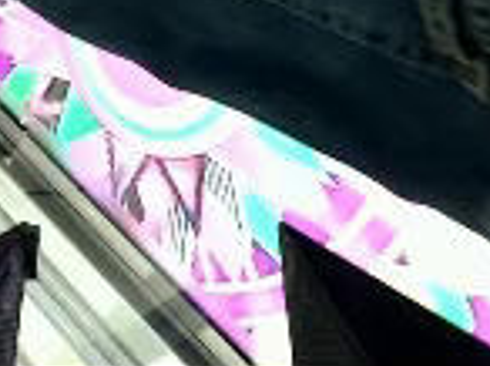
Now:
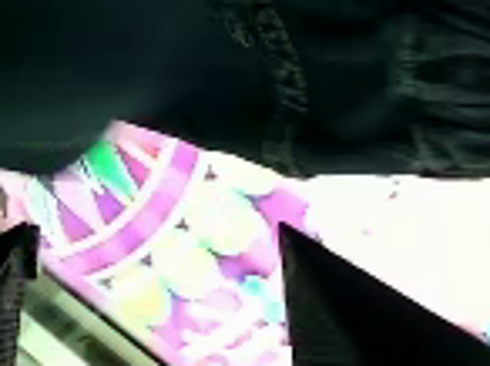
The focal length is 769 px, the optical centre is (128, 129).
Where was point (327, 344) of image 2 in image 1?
on the gripper
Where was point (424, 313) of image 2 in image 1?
on the gripper
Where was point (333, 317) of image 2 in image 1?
on the gripper
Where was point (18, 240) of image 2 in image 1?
on the gripper
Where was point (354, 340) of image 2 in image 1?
on the gripper
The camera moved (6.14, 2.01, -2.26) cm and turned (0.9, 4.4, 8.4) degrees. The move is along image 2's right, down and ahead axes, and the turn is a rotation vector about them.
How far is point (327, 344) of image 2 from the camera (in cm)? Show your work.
Same point in image 1: it moves with the camera, so can't triangulate
Depth by eye ~ 15.9 cm
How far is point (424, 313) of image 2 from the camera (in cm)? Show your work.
Same point in image 1: it moves with the camera, so can't triangulate
Depth by eye ~ 14.5 cm
